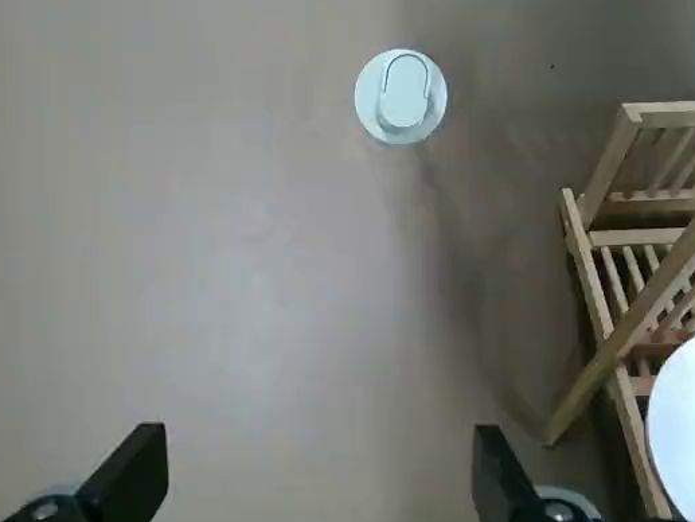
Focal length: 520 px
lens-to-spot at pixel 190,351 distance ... 23.9 inches
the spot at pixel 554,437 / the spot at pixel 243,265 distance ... 16.0 inches
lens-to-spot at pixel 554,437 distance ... 23.5 inches
